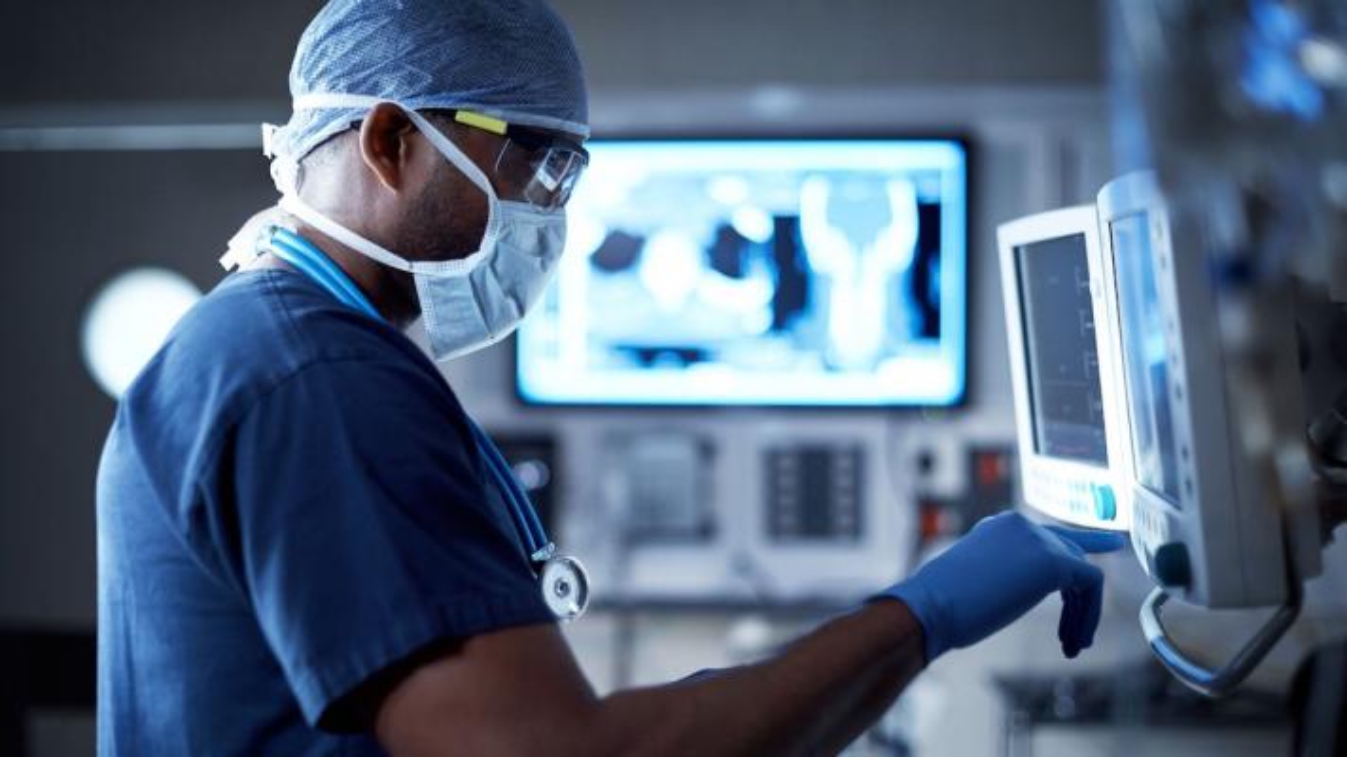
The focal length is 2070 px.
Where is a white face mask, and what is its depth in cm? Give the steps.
Position in the image: (466, 281)
Edge pixels: (296, 106), (534, 303)
Size in the image = sqrt((534 - 296)^2 + (303 - 106)^2) = 309 px
Physical size ≈ 24.4 cm
Depth = focal length * physical size / size in the image = 2070 * 24.4 / 309 = 163.5 cm
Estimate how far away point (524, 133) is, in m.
1.58
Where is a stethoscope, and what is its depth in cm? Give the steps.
Position in the image: (519, 504)
Edge pixels: (280, 228), (587, 602)
Size in the image = sqrt((587 - 280)^2 + (602 - 228)^2) = 484 px
Physical size ≈ 36.3 cm
Depth = focal length * physical size / size in the image = 2070 * 36.3 / 484 = 155.2 cm
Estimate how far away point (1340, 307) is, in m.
1.36
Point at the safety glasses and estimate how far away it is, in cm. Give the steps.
Position in the image: (532, 161)
Edge pixels: (453, 110), (574, 188)
Size in the image = sqrt((574 - 453)^2 + (188 - 110)^2) = 144 px
Physical size ≈ 11.1 cm
Depth = focal length * physical size / size in the image = 2070 * 11.1 / 144 = 159.6 cm
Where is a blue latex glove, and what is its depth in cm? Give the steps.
Position in the image: (1007, 583)
Edge pixels: (876, 597), (1120, 547)
Size in the image = sqrt((1120 - 876)^2 + (597 - 547)^2) = 249 px
Physical size ≈ 17.8 cm
Depth = focal length * physical size / size in the image = 2070 * 17.8 / 249 = 148.0 cm
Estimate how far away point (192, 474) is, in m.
1.31
